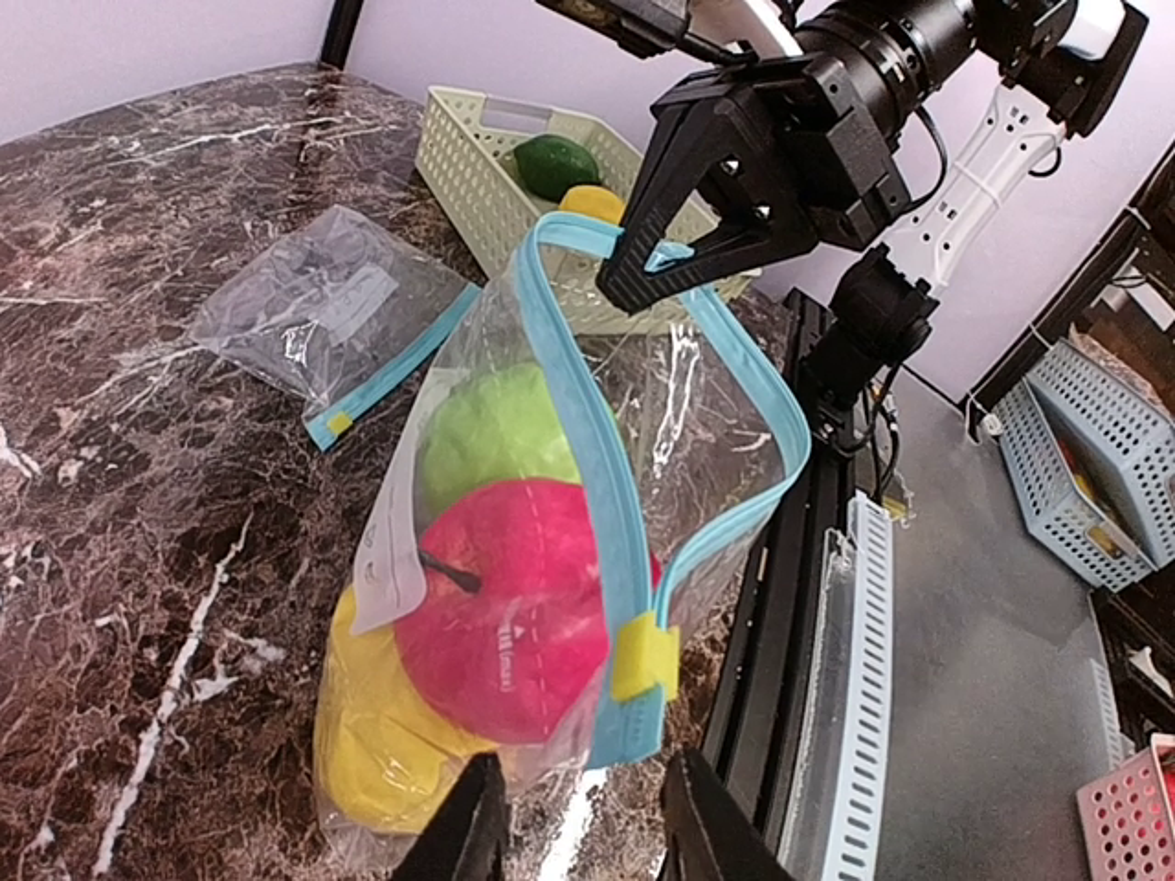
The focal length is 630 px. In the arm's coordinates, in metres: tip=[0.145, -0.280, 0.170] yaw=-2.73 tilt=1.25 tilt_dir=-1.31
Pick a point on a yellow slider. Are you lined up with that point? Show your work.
Yellow slider: at (643, 657)
Going straight down, the gripper lands at: (413, 868)
Offset right in the image: about 0.006 m
Offset up in the image: about 0.019 m
Image right, in the arm's axes = (cos(yaw), sin(yaw)) = (cos(-2.73), sin(-2.73)) = (-0.916, -0.400)
Image up, in the arm's axes = (-sin(yaw), cos(yaw)) = (0.400, -0.916)
Move = offset right * image right + offset up * image up = 0.006 * (-0.916, -0.400) + 0.019 * (0.400, -0.916) = (0.002, -0.020) m
Target = tip + move = (0.145, -0.280) + (0.002, -0.020) = (0.147, -0.300) m
Length of the move = sqrt(0.002^2 + (-0.020)^2) = 0.02010 m
Lined up (within 0.02 m)? 0.02010 >= 0.02, so no
